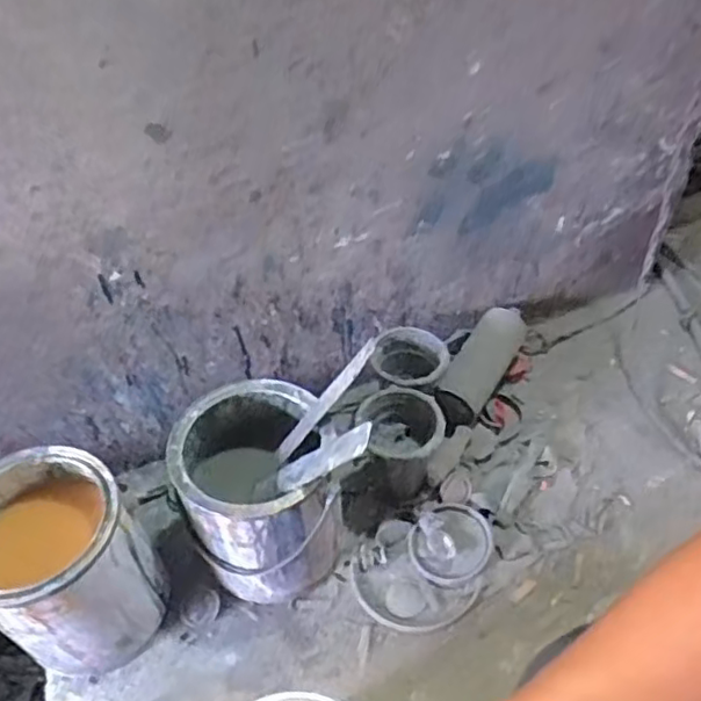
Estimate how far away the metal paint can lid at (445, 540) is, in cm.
83.2
